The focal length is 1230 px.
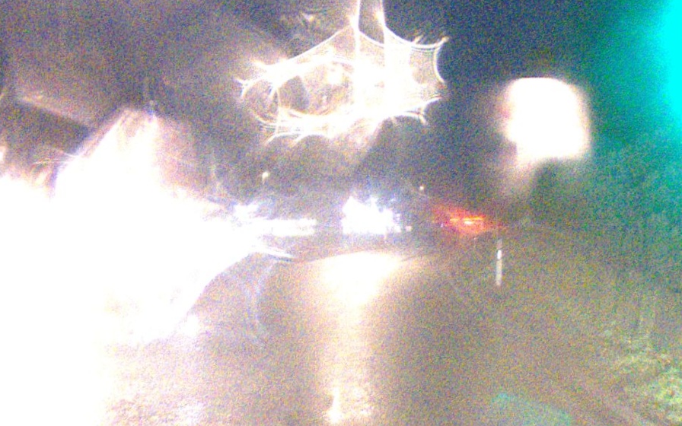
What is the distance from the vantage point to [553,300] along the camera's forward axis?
804 inches

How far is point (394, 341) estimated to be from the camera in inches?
651

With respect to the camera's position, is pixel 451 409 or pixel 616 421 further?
pixel 451 409

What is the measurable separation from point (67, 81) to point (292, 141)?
44.2 metres

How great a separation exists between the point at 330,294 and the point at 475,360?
54848 millimetres

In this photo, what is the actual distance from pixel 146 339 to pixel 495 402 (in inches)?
280

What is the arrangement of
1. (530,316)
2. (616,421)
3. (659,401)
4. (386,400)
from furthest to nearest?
1. (530,316)
2. (386,400)
3. (659,401)
4. (616,421)

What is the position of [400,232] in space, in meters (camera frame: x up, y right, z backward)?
(-1.06, 3.39, -68.94)

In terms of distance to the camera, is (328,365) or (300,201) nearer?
(328,365)

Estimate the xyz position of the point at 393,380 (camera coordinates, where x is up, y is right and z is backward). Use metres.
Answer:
(-1.59, 0.52, -12.16)

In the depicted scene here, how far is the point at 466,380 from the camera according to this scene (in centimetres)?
1229

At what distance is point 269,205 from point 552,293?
47897 mm

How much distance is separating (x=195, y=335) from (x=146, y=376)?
5009 mm

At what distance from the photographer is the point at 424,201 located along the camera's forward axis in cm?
6881

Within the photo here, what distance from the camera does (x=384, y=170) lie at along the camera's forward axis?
69014mm

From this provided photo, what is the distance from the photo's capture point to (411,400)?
10647 millimetres

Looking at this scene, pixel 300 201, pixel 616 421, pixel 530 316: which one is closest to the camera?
pixel 616 421

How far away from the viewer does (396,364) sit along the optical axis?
43.9ft

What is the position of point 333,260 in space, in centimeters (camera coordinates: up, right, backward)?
(-254, -43, -6908)

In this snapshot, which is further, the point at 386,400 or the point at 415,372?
the point at 415,372

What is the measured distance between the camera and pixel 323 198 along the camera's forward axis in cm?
6906

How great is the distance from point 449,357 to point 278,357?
2.06m

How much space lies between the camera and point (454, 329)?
1824 centimetres
